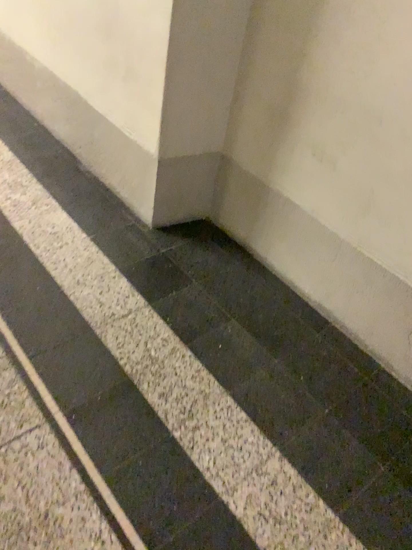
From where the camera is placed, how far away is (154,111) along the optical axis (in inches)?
59.3

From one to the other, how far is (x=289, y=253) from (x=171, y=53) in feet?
2.50

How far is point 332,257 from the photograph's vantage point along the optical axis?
148 centimetres

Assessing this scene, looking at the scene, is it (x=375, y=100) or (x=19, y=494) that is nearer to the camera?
(x=19, y=494)

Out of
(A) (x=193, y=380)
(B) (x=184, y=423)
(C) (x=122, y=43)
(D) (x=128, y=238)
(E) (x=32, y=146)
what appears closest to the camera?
(B) (x=184, y=423)

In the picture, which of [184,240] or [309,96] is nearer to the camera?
[309,96]

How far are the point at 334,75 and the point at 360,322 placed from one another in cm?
75

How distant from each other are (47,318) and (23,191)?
0.70 metres

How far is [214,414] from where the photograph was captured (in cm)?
125

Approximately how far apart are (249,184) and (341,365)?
71 cm

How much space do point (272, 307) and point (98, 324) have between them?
1.93 ft

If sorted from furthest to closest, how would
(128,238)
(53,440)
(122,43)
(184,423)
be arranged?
(128,238) > (122,43) > (184,423) > (53,440)

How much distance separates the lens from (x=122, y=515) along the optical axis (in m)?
1.02

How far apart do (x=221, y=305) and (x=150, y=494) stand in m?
0.66

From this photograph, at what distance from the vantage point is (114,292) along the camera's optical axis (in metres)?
1.52

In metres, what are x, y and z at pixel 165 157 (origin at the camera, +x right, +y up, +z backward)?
(-0.14, 0.40, -1.62)

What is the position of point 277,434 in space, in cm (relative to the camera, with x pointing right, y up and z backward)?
(19, -45, -123)

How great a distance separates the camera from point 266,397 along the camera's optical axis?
1.31 meters

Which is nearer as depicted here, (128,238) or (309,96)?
(309,96)

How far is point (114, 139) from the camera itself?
183 centimetres

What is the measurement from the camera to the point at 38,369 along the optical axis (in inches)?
49.3

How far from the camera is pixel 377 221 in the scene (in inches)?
51.2

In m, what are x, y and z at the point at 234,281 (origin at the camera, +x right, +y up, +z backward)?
(0.10, -0.04, -1.65)
